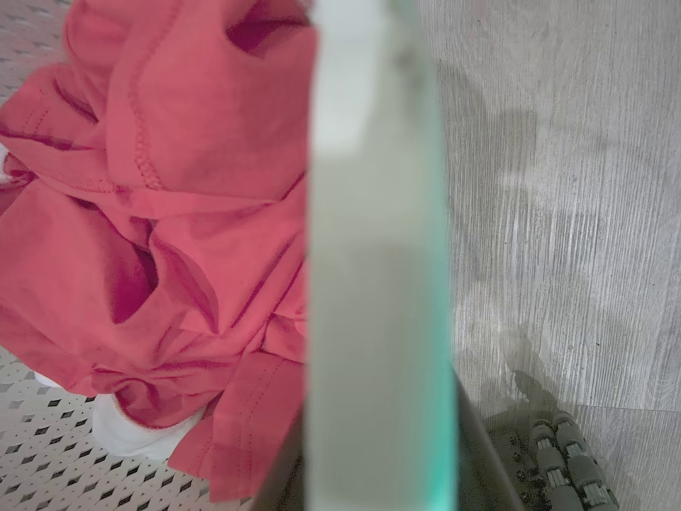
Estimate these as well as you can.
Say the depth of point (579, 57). 27.3 cm
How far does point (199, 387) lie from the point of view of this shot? 17.7 cm
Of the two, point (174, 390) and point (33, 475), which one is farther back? point (33, 475)
